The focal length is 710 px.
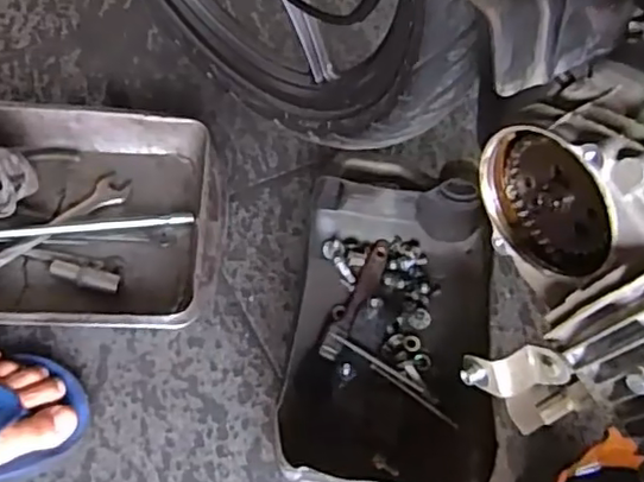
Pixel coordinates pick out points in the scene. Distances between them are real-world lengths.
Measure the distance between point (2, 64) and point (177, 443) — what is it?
0.497 metres

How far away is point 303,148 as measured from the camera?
2.560ft

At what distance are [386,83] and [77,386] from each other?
365 mm

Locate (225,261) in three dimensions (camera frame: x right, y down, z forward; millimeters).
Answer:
(-96, 21, 698)

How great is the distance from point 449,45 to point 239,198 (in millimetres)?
318

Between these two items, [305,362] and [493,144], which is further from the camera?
[305,362]

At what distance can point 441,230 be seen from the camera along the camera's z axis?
2.346 feet

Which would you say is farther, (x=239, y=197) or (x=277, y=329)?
(x=239, y=197)

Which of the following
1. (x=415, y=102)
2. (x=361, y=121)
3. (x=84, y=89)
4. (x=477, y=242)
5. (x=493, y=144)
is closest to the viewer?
(x=493, y=144)

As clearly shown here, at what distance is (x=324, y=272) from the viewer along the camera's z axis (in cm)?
69.9

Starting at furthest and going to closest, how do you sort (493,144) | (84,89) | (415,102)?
(84,89) → (415,102) → (493,144)

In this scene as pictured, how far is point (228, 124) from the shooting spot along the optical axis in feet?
2.600

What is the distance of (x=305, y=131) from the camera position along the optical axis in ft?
2.330

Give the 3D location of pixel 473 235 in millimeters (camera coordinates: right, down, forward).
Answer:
(149, -6, 707)

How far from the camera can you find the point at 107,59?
812 millimetres

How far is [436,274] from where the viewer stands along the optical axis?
0.704 meters

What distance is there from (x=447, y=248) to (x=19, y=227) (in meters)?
0.419

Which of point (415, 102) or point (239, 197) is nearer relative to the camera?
point (415, 102)

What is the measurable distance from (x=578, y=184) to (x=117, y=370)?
0.436 m

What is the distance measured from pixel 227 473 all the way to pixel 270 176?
1.025 feet

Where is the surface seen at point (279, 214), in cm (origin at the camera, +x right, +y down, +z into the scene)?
(-4.4, -2.8, 73.2)

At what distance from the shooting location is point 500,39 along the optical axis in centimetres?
28.1

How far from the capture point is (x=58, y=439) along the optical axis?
1.856 feet
